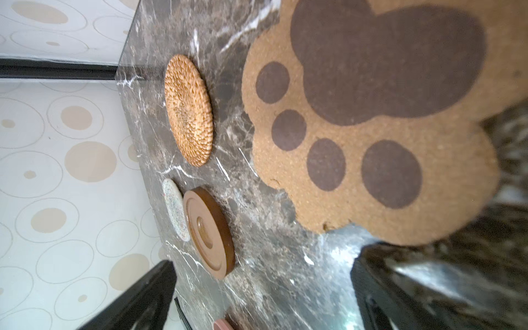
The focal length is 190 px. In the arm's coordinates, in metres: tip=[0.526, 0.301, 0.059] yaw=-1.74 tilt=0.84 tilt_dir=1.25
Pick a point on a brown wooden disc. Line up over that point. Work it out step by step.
Brown wooden disc: pixel (202, 202)
Spot straight below the gripper: (305, 233)
Offset right in the picture ≈ -0.125 m
Offset up in the picture ≈ -0.027 m (as if seen from straight overhead; perspective puts the point's pixel above the landing spot)
Picture right, in the arm's axes = (cos(yaw), sin(yaw)) = (cos(-1.74), sin(-1.74)) = (-0.168, -0.986)
Picture up, in the arm's axes = (-sin(yaw), cos(yaw)) = (0.986, -0.168)
Move = offset right * picture right + offset up * picture up = -0.125 * (-0.168, -0.986) + (-0.027) * (0.986, -0.168) = (-0.006, 0.128) m
Target = tip + move = (0.526, 0.301) + (-0.006, 0.128) = (0.520, 0.429) m
Length of the move = sqrt((-0.006)^2 + 0.128^2) = 0.128 m
Lined up before the move (within 0.02 m)? 0.128 >= 0.02, so no
